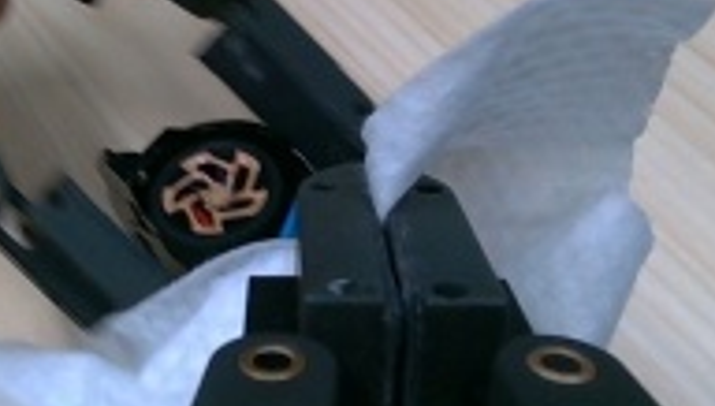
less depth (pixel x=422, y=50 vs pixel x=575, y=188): pixel x=575, y=188
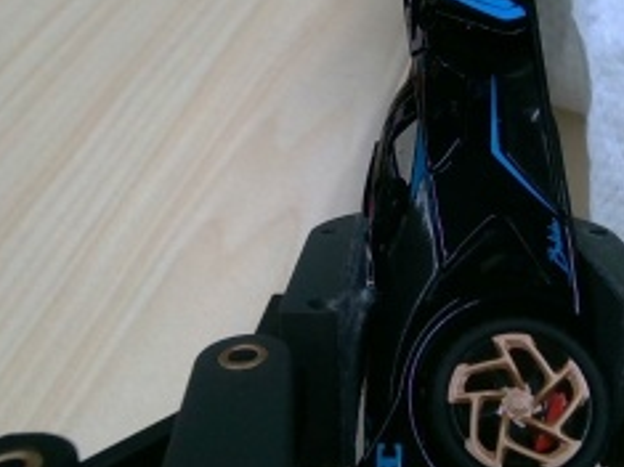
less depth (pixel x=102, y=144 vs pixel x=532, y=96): pixel x=532, y=96
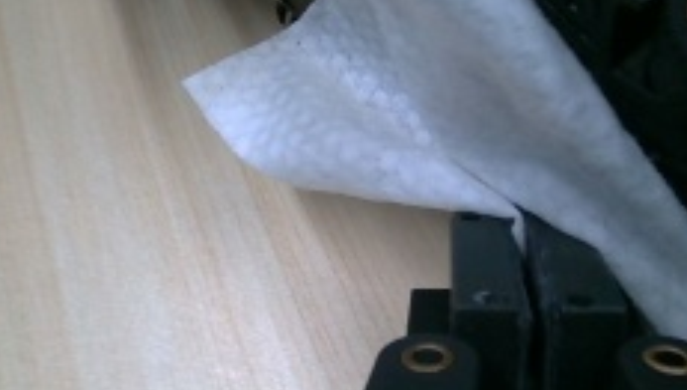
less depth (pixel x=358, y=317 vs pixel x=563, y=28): pixel x=563, y=28
